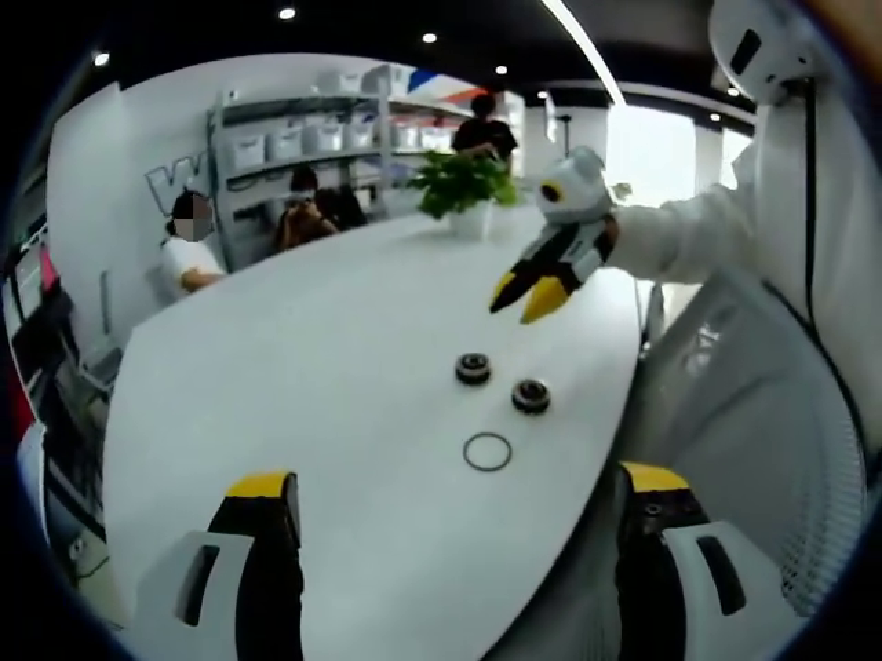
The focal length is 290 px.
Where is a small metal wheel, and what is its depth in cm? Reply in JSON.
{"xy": [531, 398], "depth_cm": 28.5}
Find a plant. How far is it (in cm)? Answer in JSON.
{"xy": [455, 182], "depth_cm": 80.8}
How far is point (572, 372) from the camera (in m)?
0.342
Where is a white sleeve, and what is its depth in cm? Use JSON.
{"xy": [678, 241], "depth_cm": 26.7}
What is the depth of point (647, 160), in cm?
328.1
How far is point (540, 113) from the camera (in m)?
3.803
